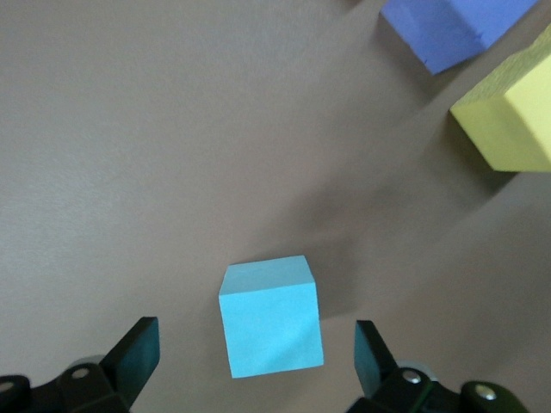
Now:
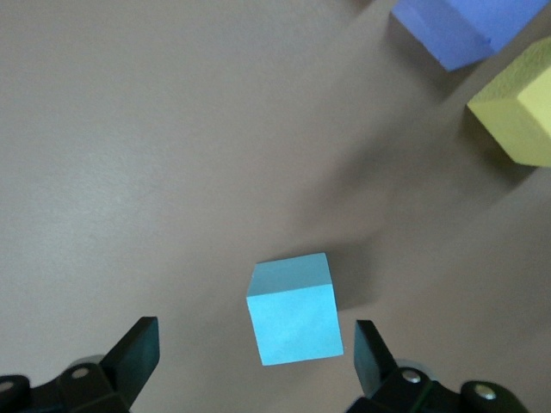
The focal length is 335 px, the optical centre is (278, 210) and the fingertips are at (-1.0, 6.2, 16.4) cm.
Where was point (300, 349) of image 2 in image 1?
[276, 357]
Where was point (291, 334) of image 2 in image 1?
[267, 340]
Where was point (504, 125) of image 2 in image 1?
[488, 128]
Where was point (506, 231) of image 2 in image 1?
[486, 238]
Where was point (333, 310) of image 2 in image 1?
[315, 313]
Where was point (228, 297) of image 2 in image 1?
[196, 302]
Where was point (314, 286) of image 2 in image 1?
[295, 285]
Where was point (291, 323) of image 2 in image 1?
[267, 327]
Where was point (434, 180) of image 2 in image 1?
[416, 184]
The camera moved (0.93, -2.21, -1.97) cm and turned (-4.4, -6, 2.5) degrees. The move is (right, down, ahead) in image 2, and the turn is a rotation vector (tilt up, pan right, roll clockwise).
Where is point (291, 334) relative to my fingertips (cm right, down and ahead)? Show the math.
Match in image 1: (267, 340)
Lens distortion: small
With the camera's turn undone = (267, 340) rotated by (4.4, 6, -2.5) degrees = (307, 311)
Parallax in y = 311 - 334 = -23 px
Pixels from centre = 311 - 210 = 101 px
Depth = (focal length × move down - pixels from centre × move ahead) / parallax = (335 × (-2.21) - 101 × (-1.97)) / (-23) = (-740.35 - (-198.97)) / (-23) = -541.38 / (-23) = 23.5 cm
Right of the camera = (x - centre x) × depth / focal length = (291 - 278) × 23.5 / 335 = 0.9 cm
Down from the camera = (y - centre y) × depth / focal length = (334 - 210) × 23.5 / 335 = 8.7 cm
Offset = (right, down, depth) - fingertips = (0.9, 8.7, 23.5) - (-1.0, 6.2, 16.4) = (1.9, 2.5, 7.1) cm
Is that point where the fingertips would close? no
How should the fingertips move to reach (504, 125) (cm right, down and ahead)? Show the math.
Match in image 1: (488, 128)
Lens distortion: small
With the camera's turn undone = (488, 128) rotated by (4.4, 6, -2.5) degrees = (542, 82)
Parallax in y = 82 - 125 = -43 px
Pixels from centre = 82 - 210 = -128 px
Depth = (focal length × move down - pixels from centre × move ahead) / parallax = (335 × (-2.21) - (-128) × (-1.97)) / (-43) = (-740.35 - 252.16) / (-43) = -992.51 / (-43) = 23.1 cm
Right of the camera ≈ 15.8 cm
Down from the camera ≈ -5.9 cm
Offset = (right, down, depth) - fingertips = (15.8, -5.9, 23.1) - (-1.0, 6.2, 16.4) = (16.8, -12.1, 6.7) cm
Is that point where the fingertips would close? no
